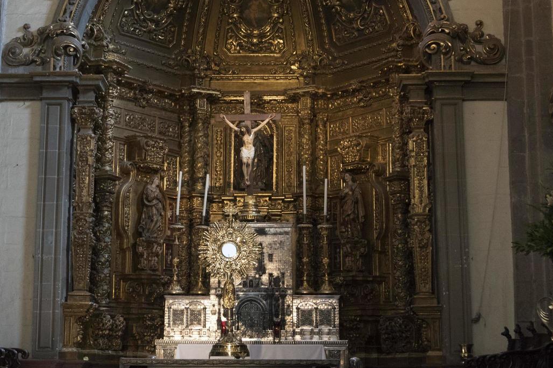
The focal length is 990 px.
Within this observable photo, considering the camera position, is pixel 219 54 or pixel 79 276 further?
pixel 219 54

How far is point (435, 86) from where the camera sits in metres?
14.0

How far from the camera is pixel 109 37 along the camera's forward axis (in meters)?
15.5

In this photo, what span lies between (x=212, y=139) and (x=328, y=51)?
252 cm

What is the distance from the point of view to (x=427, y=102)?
1430 cm

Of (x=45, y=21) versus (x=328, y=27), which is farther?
(x=328, y=27)

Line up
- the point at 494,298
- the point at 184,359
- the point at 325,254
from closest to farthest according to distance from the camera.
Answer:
the point at 184,359 < the point at 494,298 < the point at 325,254

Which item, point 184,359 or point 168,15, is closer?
point 184,359

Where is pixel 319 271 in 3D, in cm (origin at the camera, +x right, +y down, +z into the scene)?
(70, 142, 1619)

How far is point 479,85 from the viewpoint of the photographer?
1399 centimetres

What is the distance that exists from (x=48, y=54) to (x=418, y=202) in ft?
18.6

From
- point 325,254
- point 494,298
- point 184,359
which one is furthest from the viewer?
point 325,254

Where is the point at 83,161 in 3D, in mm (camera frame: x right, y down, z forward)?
(-2774, -316, 14081)

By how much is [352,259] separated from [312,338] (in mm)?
1954

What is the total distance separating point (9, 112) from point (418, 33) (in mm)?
6150

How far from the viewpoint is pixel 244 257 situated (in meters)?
13.6

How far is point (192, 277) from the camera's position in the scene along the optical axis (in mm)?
16315

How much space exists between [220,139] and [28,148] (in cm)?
407

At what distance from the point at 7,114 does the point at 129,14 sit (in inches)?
119

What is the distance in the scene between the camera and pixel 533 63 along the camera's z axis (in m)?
13.8

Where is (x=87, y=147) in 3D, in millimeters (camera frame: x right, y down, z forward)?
(-2718, -519, 14109)

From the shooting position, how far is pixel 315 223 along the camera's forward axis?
16586 millimetres

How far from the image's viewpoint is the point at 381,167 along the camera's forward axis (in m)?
15.9
